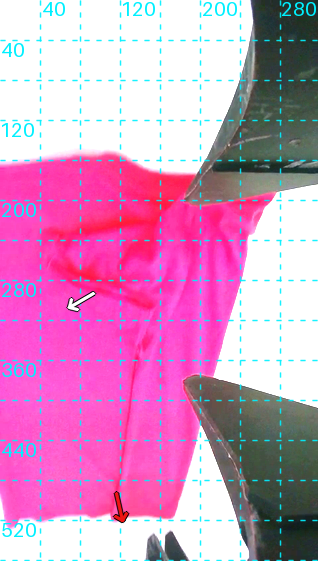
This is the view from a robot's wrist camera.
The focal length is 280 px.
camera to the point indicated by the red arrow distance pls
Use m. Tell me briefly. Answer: It's about 0.533m away.
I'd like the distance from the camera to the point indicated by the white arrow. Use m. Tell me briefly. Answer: It's roughly 0.324m from the lens.
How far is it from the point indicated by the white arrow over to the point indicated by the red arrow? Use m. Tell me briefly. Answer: Approximately 0.473m.
